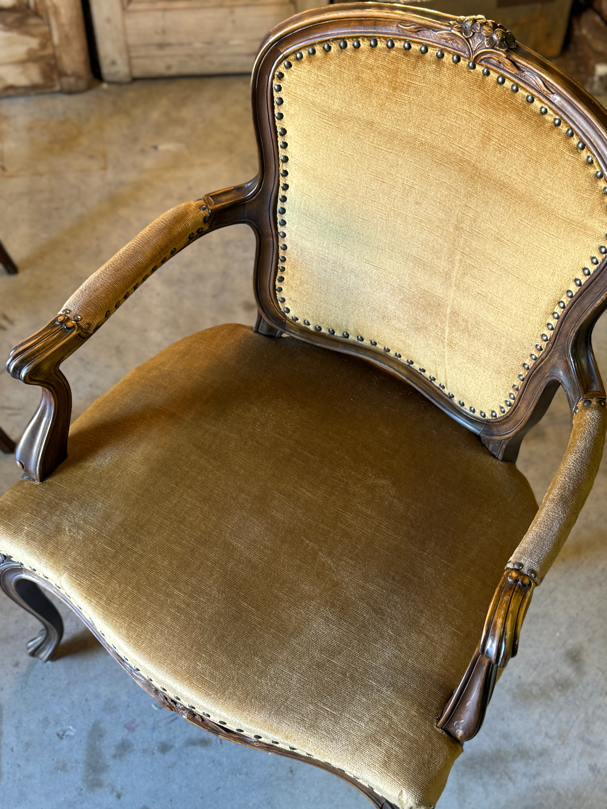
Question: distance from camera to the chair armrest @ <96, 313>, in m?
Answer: 1.174 metres

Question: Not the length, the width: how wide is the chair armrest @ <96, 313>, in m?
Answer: 0.045 metres

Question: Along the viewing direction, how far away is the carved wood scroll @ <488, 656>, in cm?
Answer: 102.6 centimetres

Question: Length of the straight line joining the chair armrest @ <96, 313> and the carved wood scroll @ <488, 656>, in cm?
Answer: 52.3 centimetres

